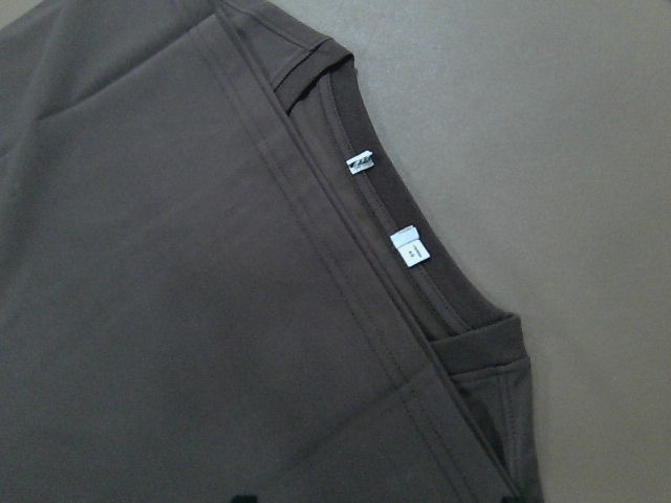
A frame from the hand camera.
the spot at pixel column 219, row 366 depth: 10 inches
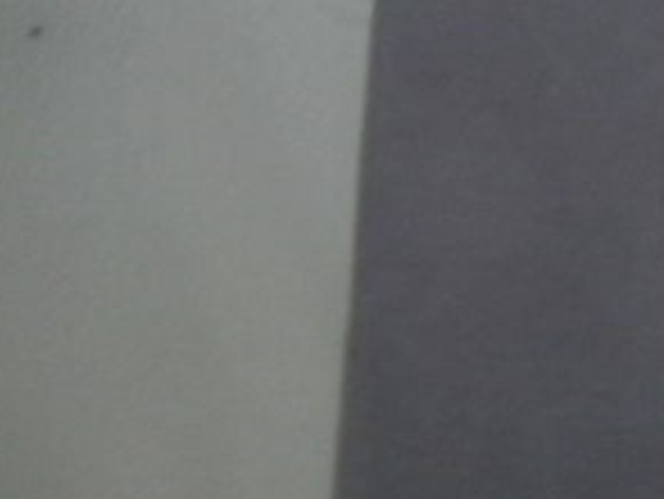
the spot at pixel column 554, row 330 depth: 8 inches
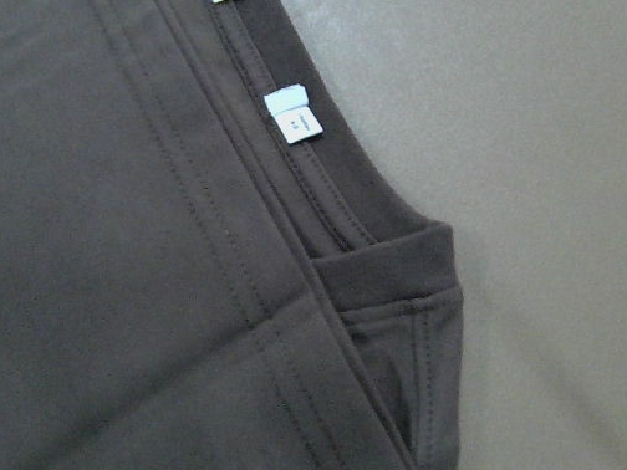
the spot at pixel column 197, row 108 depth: 7 inches
